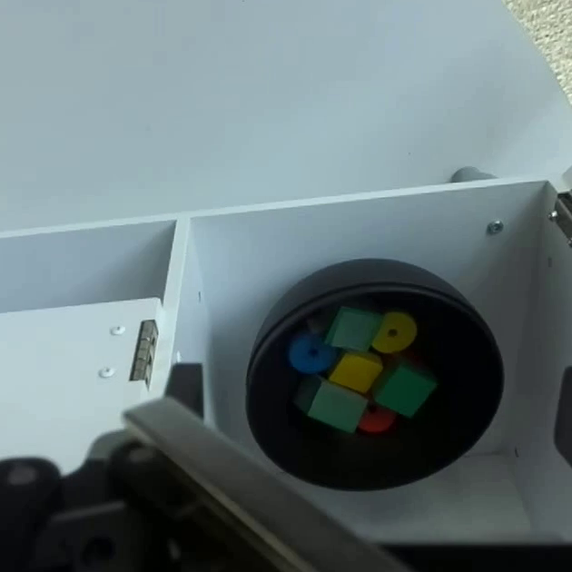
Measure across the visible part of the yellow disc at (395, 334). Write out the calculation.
Real size ≈ 2.7 cm
Edge pixels: (387, 354), (405, 313)
Size in the image = sqrt((405 - 387)^2 + (354 - 313)^2) = 45 px
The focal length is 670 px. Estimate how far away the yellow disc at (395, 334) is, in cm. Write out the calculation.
Depth = focal length * real size / size in the image = 670 * 2.7 / 45 = 40.2 cm
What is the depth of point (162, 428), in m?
0.114
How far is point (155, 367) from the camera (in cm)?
31.2
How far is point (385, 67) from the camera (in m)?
0.444
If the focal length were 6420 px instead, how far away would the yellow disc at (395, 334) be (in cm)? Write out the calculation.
Depth = focal length * real size / size in the image = 6420 * 2.7 / 45 = 385.2 cm
